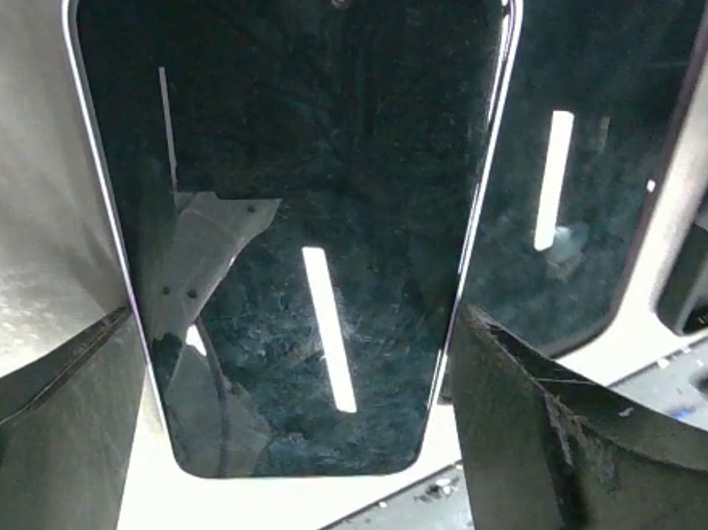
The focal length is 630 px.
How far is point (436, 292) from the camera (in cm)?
13.4
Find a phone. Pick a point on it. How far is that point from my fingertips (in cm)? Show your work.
Where the fingertips would meet: pixel (294, 322), depth ≈ 14.9 cm
Phone: pixel (291, 94), depth ≈ 10.4 cm
Forward = object depth - fingertip depth = 10.4 - 14.9 = -4.5 cm
Right of the fingertips ≈ -0.1 cm
Down from the fingertips ≈ -4.3 cm
Straight-line distance = √(forward² + right² + down²) = √((-4.5)² + (-0.1)² + (-4.3)²) = 6.2 cm
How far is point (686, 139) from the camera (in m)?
0.191
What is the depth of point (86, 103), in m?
0.104
